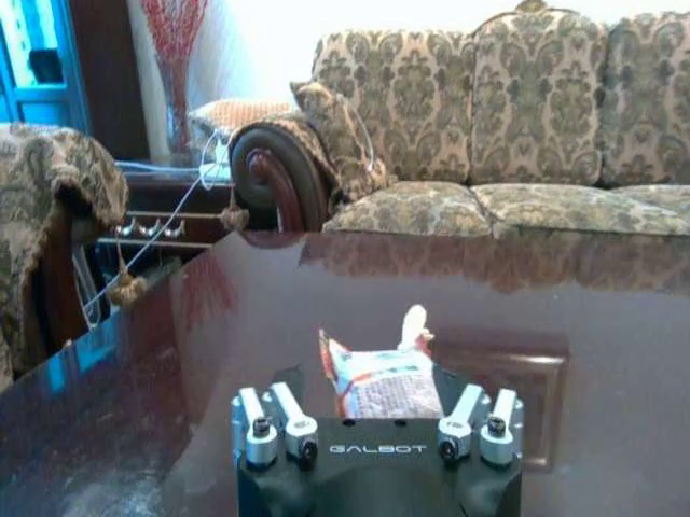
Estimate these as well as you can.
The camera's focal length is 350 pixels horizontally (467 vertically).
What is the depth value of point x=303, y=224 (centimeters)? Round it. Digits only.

114

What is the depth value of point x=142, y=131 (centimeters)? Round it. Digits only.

213

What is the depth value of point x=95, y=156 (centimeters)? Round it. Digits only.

82

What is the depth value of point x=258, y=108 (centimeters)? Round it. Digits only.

160

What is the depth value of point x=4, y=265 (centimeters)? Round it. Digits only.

67

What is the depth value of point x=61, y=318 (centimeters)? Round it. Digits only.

76

